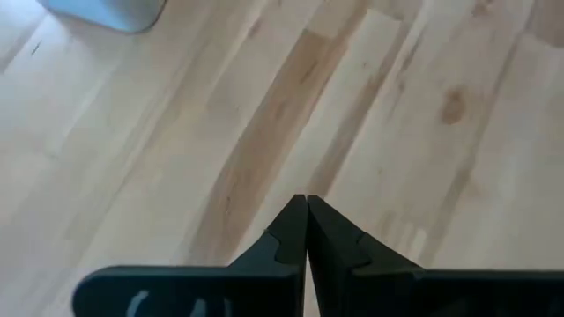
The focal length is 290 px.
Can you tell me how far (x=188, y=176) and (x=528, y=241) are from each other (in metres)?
0.285

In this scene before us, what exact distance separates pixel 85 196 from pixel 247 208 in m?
0.138

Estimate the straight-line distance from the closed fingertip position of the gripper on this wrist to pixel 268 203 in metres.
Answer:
0.131

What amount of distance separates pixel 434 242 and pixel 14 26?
0.424 meters

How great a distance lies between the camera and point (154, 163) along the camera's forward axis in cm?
24.4

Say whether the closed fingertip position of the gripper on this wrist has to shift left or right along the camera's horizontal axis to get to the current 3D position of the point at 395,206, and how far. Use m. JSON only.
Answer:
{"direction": "right", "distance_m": 0.082}

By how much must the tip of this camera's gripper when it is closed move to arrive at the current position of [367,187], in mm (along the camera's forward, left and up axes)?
(129, -59, -2)

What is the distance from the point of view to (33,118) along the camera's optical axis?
251 millimetres

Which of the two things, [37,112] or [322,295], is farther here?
[37,112]

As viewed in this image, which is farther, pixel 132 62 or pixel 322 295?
pixel 132 62

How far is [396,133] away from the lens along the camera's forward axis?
0.247 m

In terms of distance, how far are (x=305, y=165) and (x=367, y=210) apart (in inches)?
2.46

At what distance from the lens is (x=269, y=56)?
26.0 cm

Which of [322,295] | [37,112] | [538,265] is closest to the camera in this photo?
[322,295]

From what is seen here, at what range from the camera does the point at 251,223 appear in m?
0.234

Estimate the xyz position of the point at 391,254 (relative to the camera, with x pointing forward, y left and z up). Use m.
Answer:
(0.065, -0.024, -0.021)

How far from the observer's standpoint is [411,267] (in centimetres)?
6.0

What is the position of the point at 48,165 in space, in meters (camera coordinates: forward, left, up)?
(0.244, 0.204, -0.004)

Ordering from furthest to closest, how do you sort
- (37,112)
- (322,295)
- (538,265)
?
(37,112) > (538,265) > (322,295)

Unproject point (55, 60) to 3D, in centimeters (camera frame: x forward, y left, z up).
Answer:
(26.1, 21.1, 9.3)

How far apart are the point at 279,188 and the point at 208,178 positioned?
0.061 metres

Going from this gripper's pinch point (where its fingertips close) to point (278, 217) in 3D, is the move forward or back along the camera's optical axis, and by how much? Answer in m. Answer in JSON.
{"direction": "back", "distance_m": 0.027}

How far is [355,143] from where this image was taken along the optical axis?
0.805 ft

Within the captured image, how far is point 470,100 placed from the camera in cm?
25.1

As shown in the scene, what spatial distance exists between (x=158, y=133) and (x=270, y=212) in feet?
0.394

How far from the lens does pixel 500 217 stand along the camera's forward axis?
9.18 inches

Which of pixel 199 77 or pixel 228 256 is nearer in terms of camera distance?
pixel 228 256
